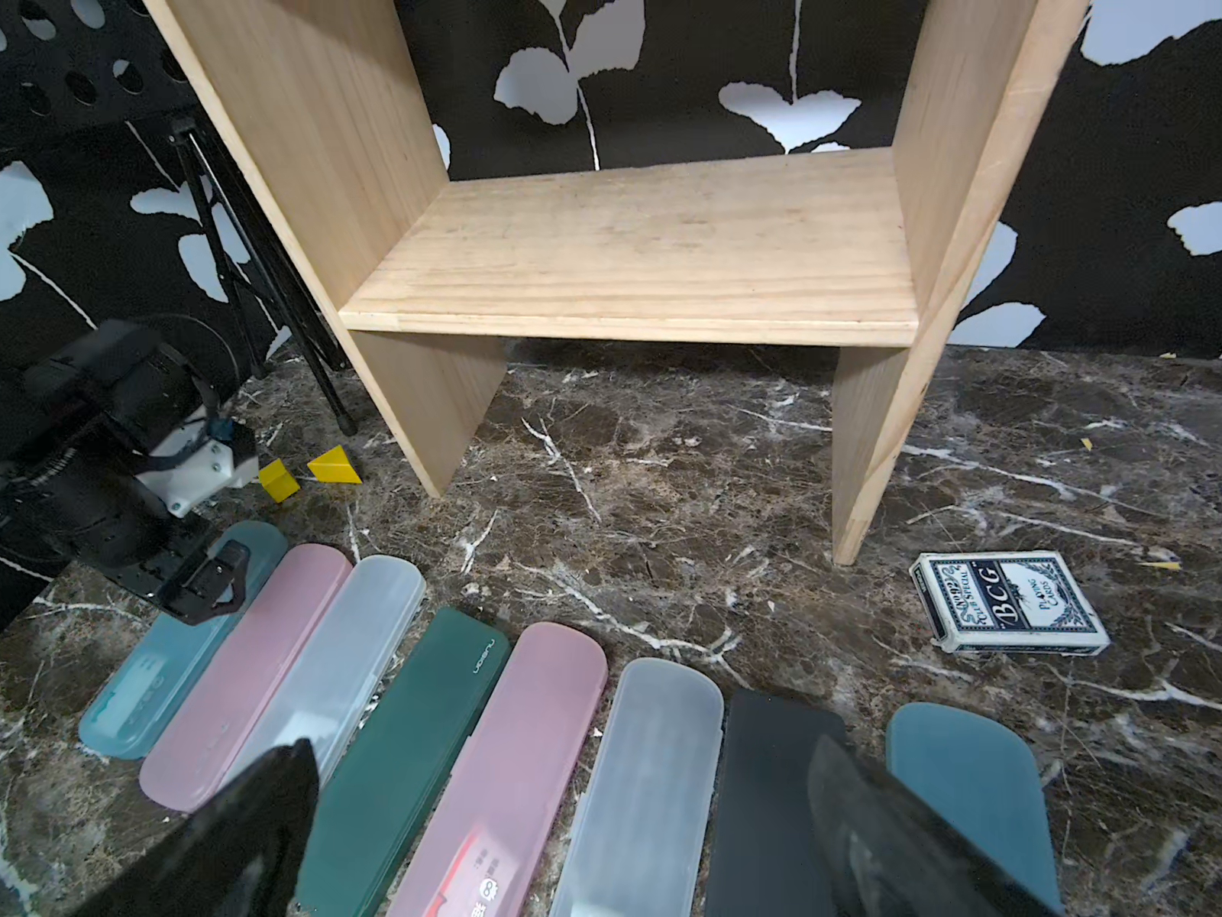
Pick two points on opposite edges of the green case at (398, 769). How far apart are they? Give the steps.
Physical size ≈ 7.6 cm
Edges: (351, 744), (440, 792)
Apparent size = √((440 - 351)² + (792 - 744)²) = 101 px
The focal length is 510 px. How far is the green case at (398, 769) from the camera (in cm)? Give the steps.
Depth = focal length · physical size / apparent size = 510 · 7.6 / 101 = 38.4 cm
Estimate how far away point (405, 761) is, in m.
0.366
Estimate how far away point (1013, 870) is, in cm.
27.5
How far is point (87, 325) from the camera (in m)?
0.612
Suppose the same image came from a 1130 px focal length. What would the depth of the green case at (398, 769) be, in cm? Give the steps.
Depth = focal length · physical size / apparent size = 1130 · 7.6 / 101 = 85.0 cm
